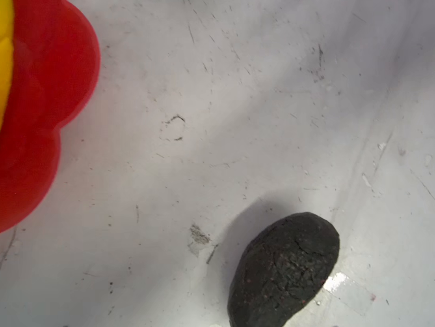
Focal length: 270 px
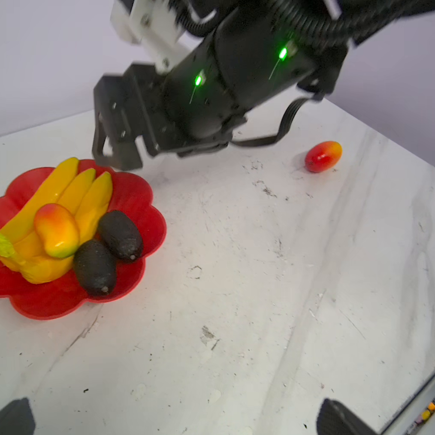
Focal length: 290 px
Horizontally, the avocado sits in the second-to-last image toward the right.
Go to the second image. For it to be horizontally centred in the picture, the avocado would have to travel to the right.
